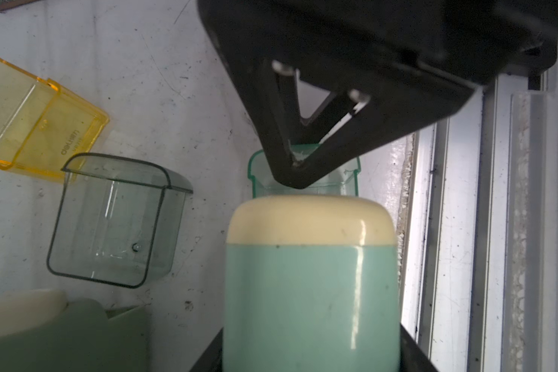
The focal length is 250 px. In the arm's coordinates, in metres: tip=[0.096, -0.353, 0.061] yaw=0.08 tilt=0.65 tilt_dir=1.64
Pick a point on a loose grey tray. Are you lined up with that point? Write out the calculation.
Loose grey tray: pixel (115, 228)
Where the gripper would land if it went straight down: (302, 333)
Offset right in the image ~ -0.107 m
Offset up in the image ~ 0.039 m
Image right, in the arm's axes = (cos(yaw), sin(yaw)) = (cos(0.08), sin(0.08)) = (0.997, 0.080)
Image up, in the arm's axes = (-sin(yaw), cos(yaw)) = (-0.080, 0.997)
Move = offset right * image right + offset up * image up = -0.107 * (0.997, 0.080) + 0.039 * (-0.080, 0.997) = (-0.110, 0.030) m
Target = tip + move = (0.096, -0.353) + (-0.110, 0.030) = (-0.014, -0.323) m
Distance to move = sqrt((-0.110)**2 + 0.030**2) = 0.114 m
Lined up (within 0.02 m)? 0.114 >= 0.02, so no
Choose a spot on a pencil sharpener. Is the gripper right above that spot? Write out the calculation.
Pencil sharpener: pixel (310, 275)
Where the gripper would land if it went straight down: (302, 333)
Offset right in the image ~ 0.002 m
Offset up in the image ~ 0.024 m
Image right, in the arm's axes = (cos(yaw), sin(yaw)) = (cos(0.08), sin(0.08)) = (0.997, 0.080)
Image up, in the arm's axes = (-sin(yaw), cos(yaw)) = (-0.080, 0.997)
Move = offset right * image right + offset up * image up = 0.002 * (0.997, 0.080) + 0.024 * (-0.080, 0.997) = (0.000, 0.024) m
Target = tip + move = (0.096, -0.353) + (0.000, 0.024) = (0.096, -0.329) m
Distance to move = sqrt(0.000**2 + 0.024**2) = 0.024 m
Lined up (within 0.02 m)? 0.024 >= 0.02, so no
